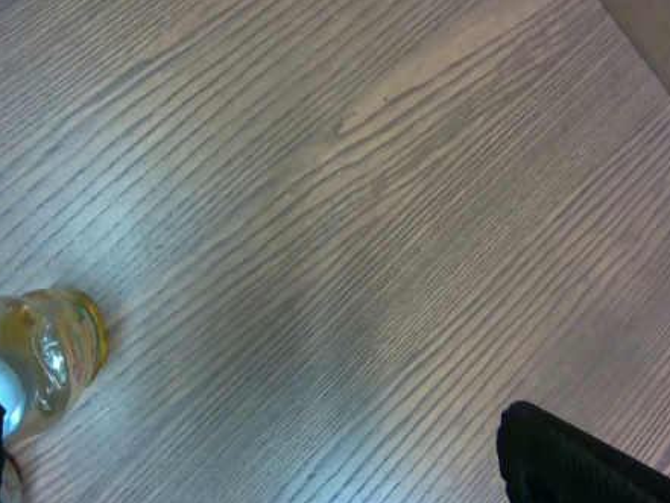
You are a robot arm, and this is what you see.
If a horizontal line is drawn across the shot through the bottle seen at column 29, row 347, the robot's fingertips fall below it.
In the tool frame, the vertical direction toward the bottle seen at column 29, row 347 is down.
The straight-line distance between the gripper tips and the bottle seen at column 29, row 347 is 14.8 centimetres.
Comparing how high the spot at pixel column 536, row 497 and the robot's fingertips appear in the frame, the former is lower.
